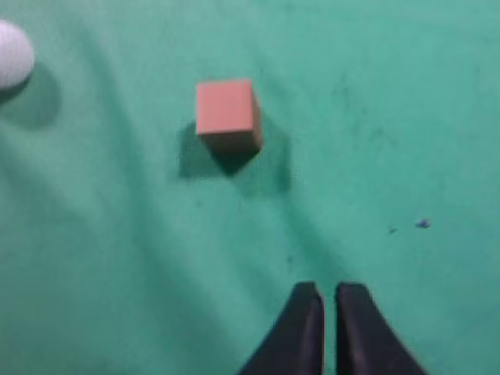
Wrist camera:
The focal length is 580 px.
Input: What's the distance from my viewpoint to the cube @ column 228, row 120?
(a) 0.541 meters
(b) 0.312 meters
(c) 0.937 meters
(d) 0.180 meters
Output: (b)
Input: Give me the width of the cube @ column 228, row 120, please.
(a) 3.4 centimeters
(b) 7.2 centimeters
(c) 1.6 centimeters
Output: (a)
